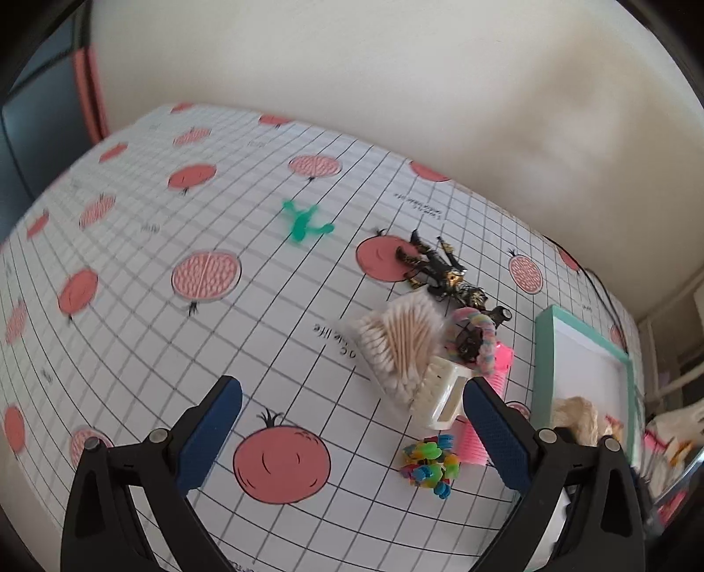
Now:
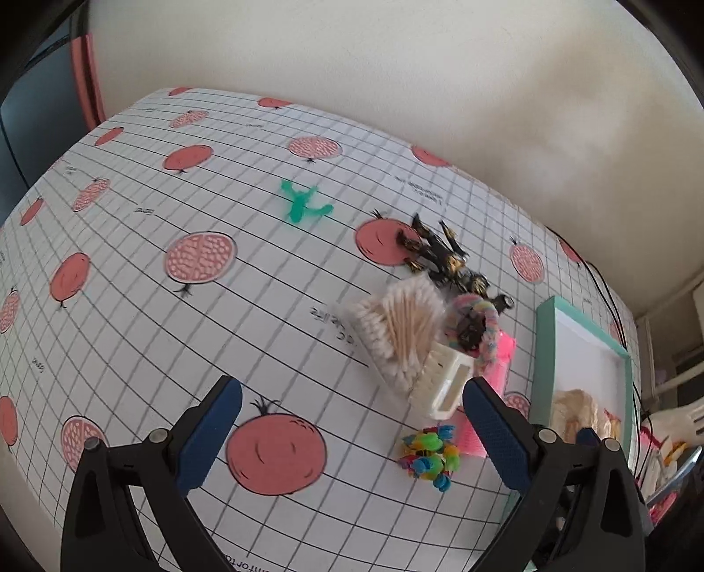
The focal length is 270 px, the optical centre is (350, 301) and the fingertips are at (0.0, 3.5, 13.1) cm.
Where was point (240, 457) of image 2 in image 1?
[247, 467]
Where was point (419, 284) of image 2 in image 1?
[418, 299]
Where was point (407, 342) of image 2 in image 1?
[406, 355]
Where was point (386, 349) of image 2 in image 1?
[387, 363]
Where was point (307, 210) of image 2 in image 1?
[309, 229]
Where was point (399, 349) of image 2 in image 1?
[399, 363]
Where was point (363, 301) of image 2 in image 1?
[364, 317]
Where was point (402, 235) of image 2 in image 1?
[401, 251]
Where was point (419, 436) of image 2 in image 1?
[419, 446]
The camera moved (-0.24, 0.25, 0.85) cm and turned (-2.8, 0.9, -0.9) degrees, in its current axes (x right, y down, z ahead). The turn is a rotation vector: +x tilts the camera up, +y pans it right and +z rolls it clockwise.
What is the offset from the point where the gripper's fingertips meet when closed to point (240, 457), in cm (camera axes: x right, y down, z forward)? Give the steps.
Match in image 1: (247, 467)
Lens distortion: too large to triangulate
Depth by eye ≈ 15.4 cm
Right of the camera ≈ -7.7 cm
Down from the camera ≈ 10.9 cm
From the fingertips = (right, down, depth) − fingertips = (-7.7, 10.9, 15.4) − (0.0, 3.5, 13.1) = (-7.7, 7.4, 2.3) cm
Is that point where the fingertips would close? no
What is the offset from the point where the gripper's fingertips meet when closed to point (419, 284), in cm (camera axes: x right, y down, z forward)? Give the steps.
Match in image 1: (418, 299)
Lens distortion: small
Corrected for the turn = (418, 299) rotated by (2.8, -0.9, 0.9) degrees = (414, 287)
Disparity in x = 414 − 419 = -5 px, too small to triangulate
Depth by eye ≈ 20.7 cm
Right of the camera = (x − centre x) × depth ÷ focal length = (419 − 350) × 20.7 ÷ 270 = 5.3 cm
Down from the camera = (y − centre y) × depth ÷ focal length = (284 − 301) × 20.7 ÷ 270 = -1.3 cm
From the fingertips = (right, down, depth) − fingertips = (5.3, -1.3, 20.7) − (0.0, 3.5, 13.1) = (5.3, -4.8, 7.6) cm
Is that point where the fingertips would close? no
